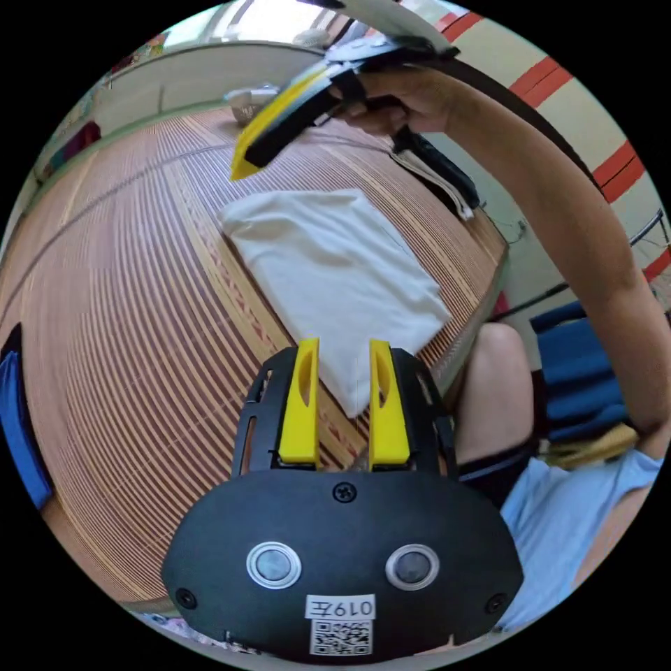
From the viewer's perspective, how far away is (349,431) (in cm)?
39.0

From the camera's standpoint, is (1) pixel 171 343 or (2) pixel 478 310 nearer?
(1) pixel 171 343

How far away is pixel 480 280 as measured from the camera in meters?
0.85

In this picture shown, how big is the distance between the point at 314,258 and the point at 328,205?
227 mm

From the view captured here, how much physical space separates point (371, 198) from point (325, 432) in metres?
0.84

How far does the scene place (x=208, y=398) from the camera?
290 mm

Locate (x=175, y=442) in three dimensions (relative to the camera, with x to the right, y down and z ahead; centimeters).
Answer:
(-28.3, 17.4, 23.8)

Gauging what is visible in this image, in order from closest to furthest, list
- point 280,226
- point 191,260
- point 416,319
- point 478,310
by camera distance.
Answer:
point 191,260 → point 280,226 → point 416,319 → point 478,310

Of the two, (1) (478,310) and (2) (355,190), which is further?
(1) (478,310)

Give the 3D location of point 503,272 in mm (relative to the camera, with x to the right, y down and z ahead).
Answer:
(1241, -523, 1135)

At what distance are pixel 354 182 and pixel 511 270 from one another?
2227 mm

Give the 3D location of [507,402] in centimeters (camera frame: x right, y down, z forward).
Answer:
(60.6, 22.4, 53.8)

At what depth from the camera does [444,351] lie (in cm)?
58.3

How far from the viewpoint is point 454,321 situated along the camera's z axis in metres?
0.65

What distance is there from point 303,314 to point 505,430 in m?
0.77

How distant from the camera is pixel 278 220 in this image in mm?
423

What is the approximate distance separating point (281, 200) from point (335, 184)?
12.96 inches

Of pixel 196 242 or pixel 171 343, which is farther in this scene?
pixel 196 242

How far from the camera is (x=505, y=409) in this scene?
534 mm

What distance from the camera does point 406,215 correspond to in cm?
74.1

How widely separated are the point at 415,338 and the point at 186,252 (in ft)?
2.00

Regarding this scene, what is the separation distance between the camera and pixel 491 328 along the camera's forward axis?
703mm

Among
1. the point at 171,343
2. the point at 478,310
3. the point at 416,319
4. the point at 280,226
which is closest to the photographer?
the point at 171,343
